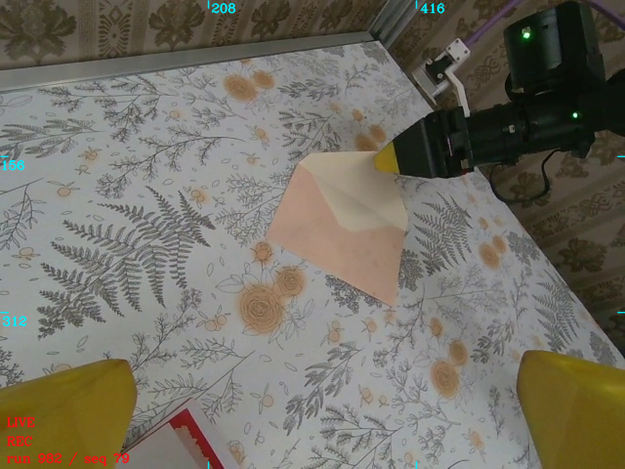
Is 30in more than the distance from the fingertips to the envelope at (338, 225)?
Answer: yes
